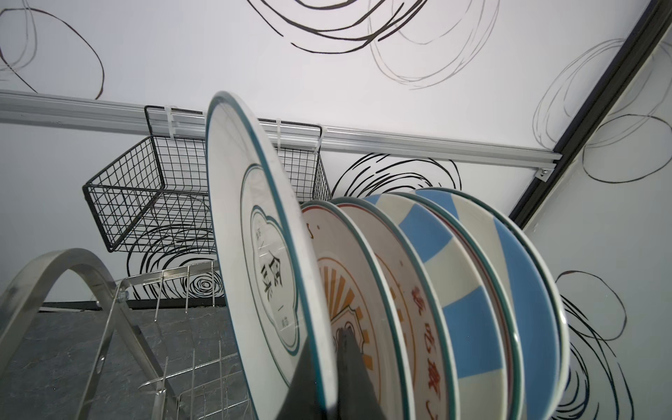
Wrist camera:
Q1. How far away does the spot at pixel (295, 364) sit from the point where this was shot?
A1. I'd estimate 141 mm.

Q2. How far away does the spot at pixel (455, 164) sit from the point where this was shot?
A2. I'd estimate 505 mm.

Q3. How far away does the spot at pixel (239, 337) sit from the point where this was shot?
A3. I'd estimate 192 mm.

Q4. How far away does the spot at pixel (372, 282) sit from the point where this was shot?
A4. I'd estimate 120 mm.

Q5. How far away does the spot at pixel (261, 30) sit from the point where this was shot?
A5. I'd estimate 336 mm.

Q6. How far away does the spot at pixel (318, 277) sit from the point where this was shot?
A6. I'd estimate 63 mm.

